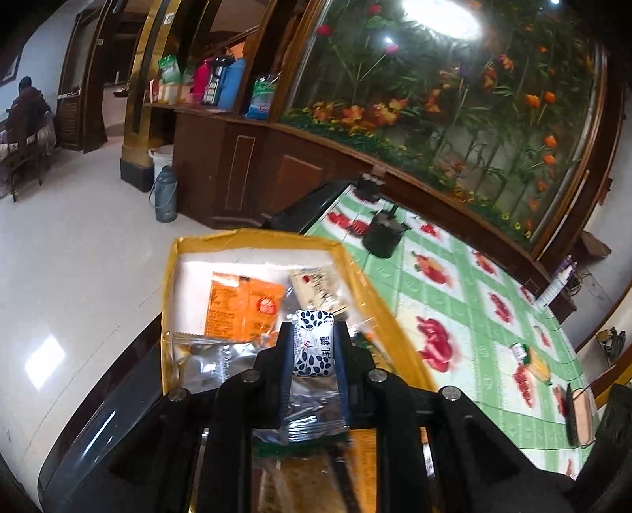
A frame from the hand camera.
Prompt: What's the camera's distance to the spot at pixel 444,132? I need it in mm. A rough figure will do. Leave out the unit.
Response: 995

Prompt: What's the distance to the spot at pixel 106,305 from the camera position? I need it in mm. A rough figure will do. Leave out the unit.
Response: 844

Prompt: Judging by depth only, is the spot at pixel 493,205 nearer to the viewer than the spot at pixel 250,250? Reply YES or NO.
Response: NO

